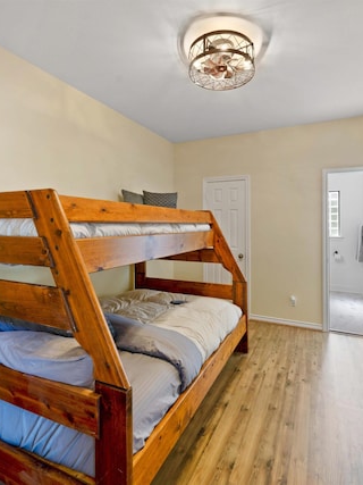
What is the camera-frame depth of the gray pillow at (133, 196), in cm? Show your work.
Opposite edges: (121, 194), (143, 200)
True span across the view ≈ 27.2 cm
Apparent span = √((143 − 121)² + (200 − 194)²) = 23 px
Focal length ≈ 270 px
Distance = focal length × true span / apparent span = 270 × 27.2 / 23 = 319.3 cm
